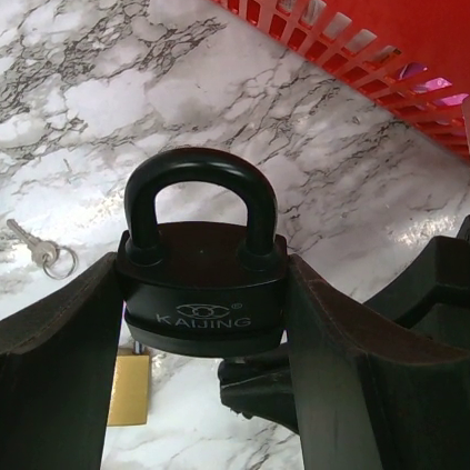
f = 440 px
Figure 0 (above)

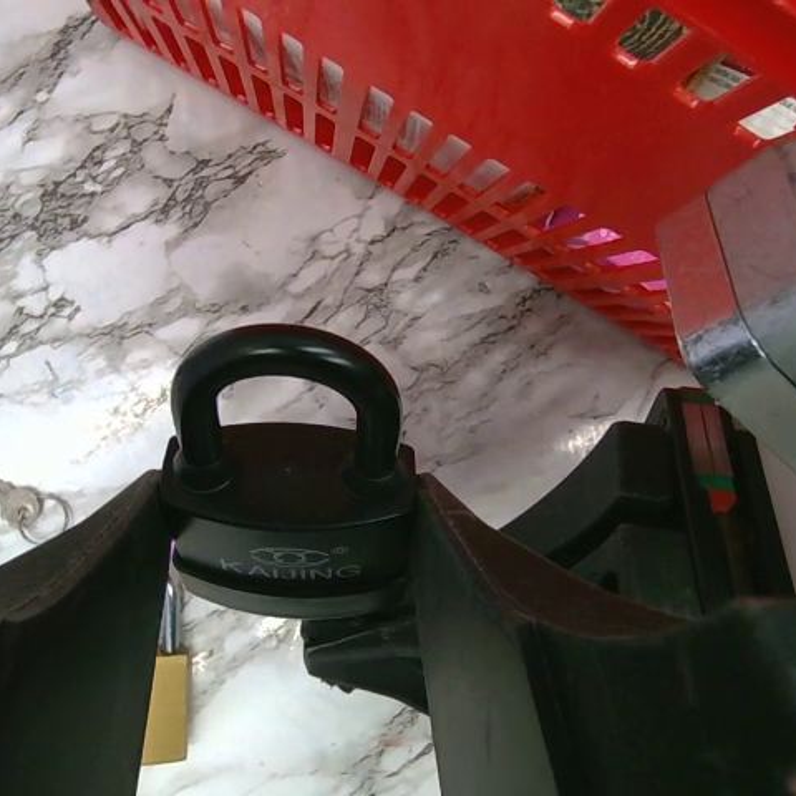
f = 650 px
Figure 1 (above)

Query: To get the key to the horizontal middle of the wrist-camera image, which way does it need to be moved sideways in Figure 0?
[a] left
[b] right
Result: [b] right
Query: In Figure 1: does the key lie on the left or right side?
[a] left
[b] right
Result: [a] left
